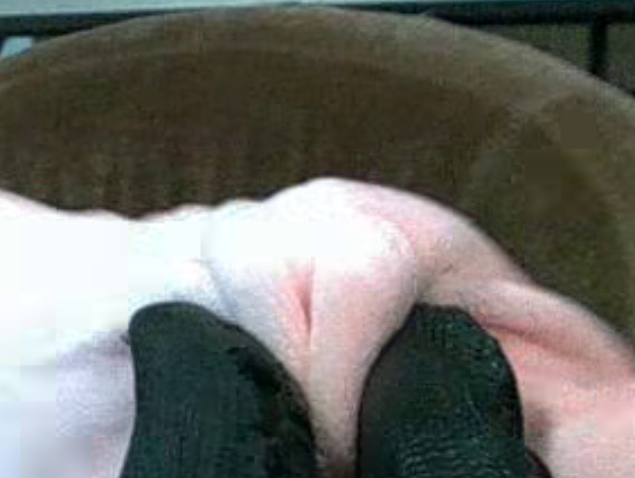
Taking depth into account, the surface at (190, 113) and the surface at (226, 228) are 637 millimeters apart.
Looking at the surface at (602, 231) and the surface at (453, 364), the camera sits closer to the surface at (453, 364).
Between the surface at (320, 233) and the surface at (510, 434), the more distant from the lens is the surface at (320, 233).
